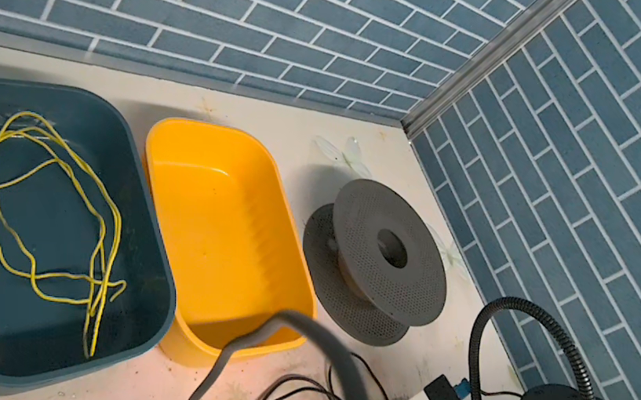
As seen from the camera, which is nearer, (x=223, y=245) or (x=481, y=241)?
(x=223, y=245)

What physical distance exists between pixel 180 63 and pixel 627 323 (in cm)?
75.5

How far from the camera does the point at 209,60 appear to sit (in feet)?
2.416

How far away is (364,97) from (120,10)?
47.7 centimetres

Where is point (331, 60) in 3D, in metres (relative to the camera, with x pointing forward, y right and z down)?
(0.832, 0.017, -0.209)

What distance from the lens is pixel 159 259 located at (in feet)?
1.552

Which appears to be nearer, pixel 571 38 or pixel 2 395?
pixel 2 395

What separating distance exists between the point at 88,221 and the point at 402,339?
428 mm

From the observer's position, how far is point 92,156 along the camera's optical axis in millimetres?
546

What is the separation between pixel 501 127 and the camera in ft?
3.149

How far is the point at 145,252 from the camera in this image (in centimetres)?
48.5

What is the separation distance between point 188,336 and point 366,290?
0.773 ft

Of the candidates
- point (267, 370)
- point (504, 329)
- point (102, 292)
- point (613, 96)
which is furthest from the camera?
point (504, 329)

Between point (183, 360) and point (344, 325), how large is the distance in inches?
9.39

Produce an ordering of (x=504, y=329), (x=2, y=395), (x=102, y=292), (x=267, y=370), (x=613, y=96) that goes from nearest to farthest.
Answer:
(x=2, y=395), (x=102, y=292), (x=267, y=370), (x=613, y=96), (x=504, y=329)

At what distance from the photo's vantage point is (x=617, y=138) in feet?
2.668

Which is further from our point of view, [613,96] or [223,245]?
[613,96]

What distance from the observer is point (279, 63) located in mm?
800

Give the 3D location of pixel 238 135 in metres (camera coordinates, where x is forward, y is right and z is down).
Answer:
(0.626, -0.098, -0.072)

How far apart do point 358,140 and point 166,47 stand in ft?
1.166

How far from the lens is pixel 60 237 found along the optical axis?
0.494 metres

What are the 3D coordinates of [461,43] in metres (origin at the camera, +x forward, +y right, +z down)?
(0.919, 0.253, -0.261)

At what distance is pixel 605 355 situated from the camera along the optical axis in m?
0.829
